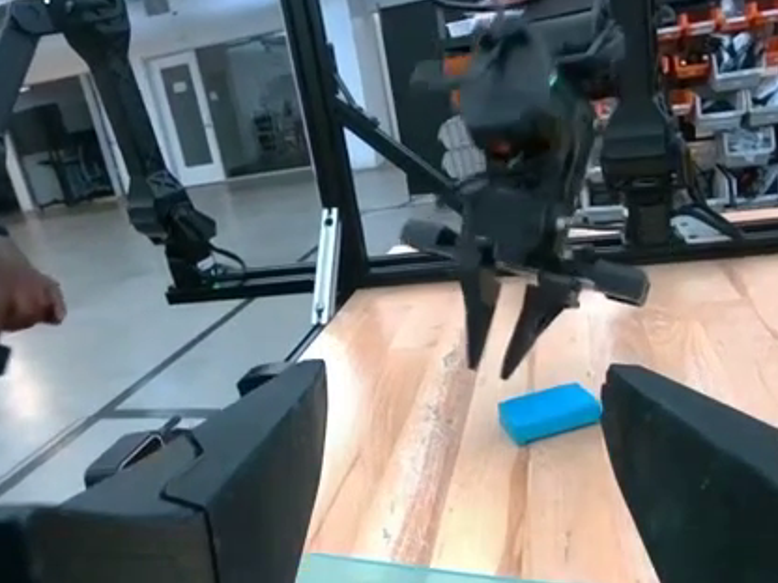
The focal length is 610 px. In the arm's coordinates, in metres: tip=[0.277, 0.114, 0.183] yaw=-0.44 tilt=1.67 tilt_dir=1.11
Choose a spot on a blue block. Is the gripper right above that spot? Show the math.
Blue block: at (556, 410)
Spot straight below the gripper: below the picture
Gap right in the picture ≈ 0.062 m
Gap up in the picture ≈ 0.277 m
Picture right, in the arm's axes = (cos(yaw), sin(yaw)) = (cos(-0.44), sin(-0.44)) = (0.905, -0.426)
Picture up, in the arm's axes = (-sin(yaw), cos(yaw)) = (0.426, 0.905)
Move = gap right × picture right + gap up × picture up = 0.062 × (0.905, -0.426) + 0.277 × (0.426, 0.905) = (0.174, 0.224) m
Goal = tip + move = (0.277, 0.114) + (0.174, 0.224) = (0.451, 0.338) m
Length of the move = √(0.174² + 0.224²) = 0.284 m
Lined up (within 0.02 m)? 0.284 ≥ 0.02, so no
